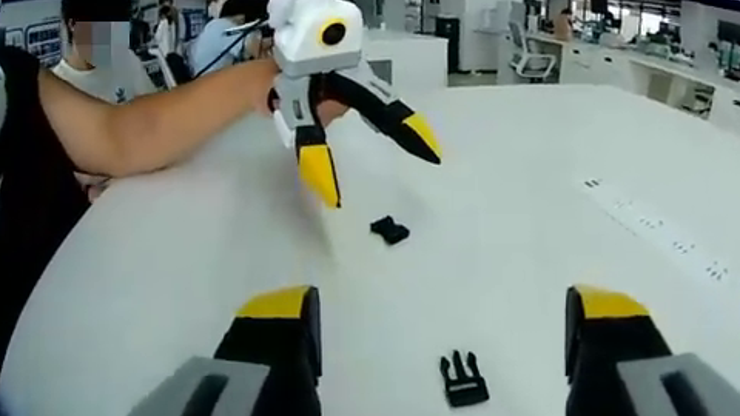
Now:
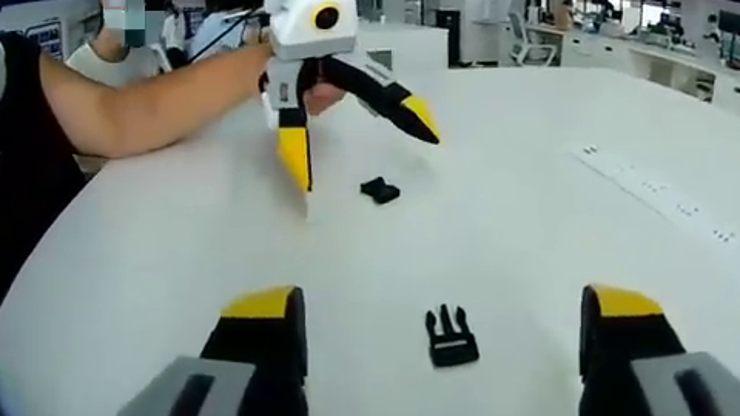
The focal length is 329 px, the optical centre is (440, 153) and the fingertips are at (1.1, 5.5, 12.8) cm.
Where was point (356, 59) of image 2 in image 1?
[360, 75]
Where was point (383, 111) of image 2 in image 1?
[384, 129]
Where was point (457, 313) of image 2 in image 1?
[468, 357]
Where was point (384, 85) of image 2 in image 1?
[387, 103]
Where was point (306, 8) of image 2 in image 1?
[312, 24]
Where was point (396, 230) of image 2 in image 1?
[407, 268]
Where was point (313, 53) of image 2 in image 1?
[319, 68]
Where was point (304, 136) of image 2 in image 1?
[326, 154]
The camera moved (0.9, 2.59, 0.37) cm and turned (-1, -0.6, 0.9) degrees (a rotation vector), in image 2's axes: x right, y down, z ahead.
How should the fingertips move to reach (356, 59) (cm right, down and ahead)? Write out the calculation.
In image 1: (360, 75)
Lens distortion: too large to triangulate
Depth by eye ≈ 28.7 cm
Right of the camera ≈ -7.7 cm
Down from the camera ≈ -8.7 cm
Offset = (right, down, depth) - fingertips = (-7.7, -8.7, 28.7) - (1.1, 5.5, 12.8) = (-8.8, -14.2, 15.9) cm
Is that point where the fingertips would close? no
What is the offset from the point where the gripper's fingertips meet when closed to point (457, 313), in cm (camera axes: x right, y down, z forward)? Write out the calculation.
In image 1: (468, 357)
Lens distortion: too large to triangulate
Depth by eye ≈ 14.4 cm
Right of the camera ≈ 0.8 cm
Down from the camera ≈ 7.6 cm
Offset = (right, down, depth) - fingertips = (0.8, 7.6, 14.4) - (1.1, 5.5, 12.8) = (-0.3, 2.1, 1.6) cm
Is that point where the fingertips would close? no
